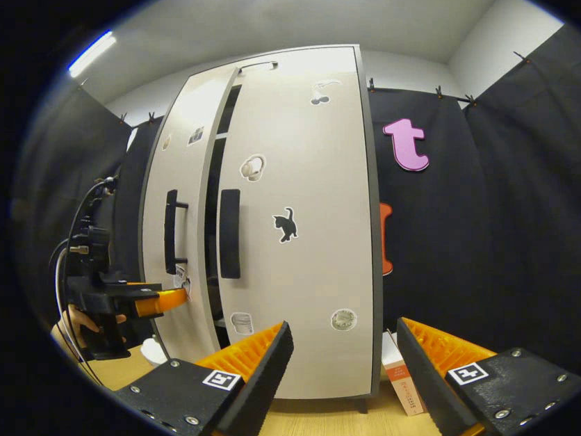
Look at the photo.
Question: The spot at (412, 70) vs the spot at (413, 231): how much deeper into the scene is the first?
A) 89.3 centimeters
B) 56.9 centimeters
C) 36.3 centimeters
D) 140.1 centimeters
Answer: B) 56.9 centimeters

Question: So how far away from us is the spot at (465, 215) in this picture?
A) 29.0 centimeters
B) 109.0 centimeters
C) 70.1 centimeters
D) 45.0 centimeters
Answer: C) 70.1 centimeters

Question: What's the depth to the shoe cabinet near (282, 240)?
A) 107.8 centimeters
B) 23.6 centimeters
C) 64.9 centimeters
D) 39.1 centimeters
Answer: D) 39.1 centimeters

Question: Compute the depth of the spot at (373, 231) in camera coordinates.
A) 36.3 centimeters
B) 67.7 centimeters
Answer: A) 36.3 centimeters

